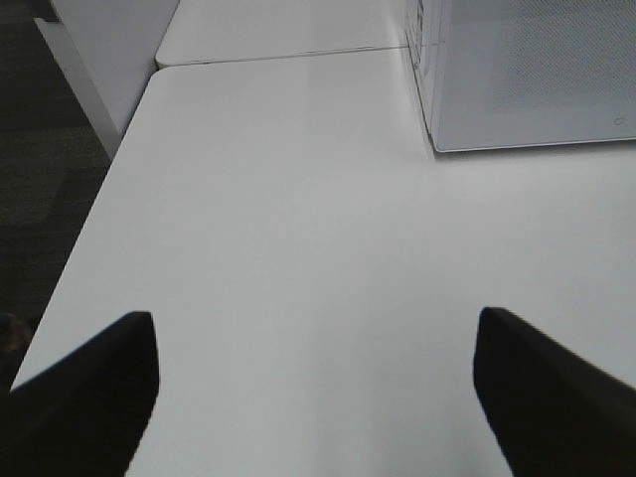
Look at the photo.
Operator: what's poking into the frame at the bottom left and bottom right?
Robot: black gripper fingers
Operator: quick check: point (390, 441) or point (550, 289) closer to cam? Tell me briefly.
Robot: point (390, 441)
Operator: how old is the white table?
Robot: Can't tell its age from a photo.
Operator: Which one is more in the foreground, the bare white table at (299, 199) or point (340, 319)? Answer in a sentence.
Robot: Point (340, 319) is closest.
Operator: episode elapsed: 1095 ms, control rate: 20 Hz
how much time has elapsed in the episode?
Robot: 1095 ms have elapsed.
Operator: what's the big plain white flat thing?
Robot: It looks like a bare tabletop.
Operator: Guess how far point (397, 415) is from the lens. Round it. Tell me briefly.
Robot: Estimated at 34 cm.
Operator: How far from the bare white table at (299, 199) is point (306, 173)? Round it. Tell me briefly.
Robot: roughly 4 cm
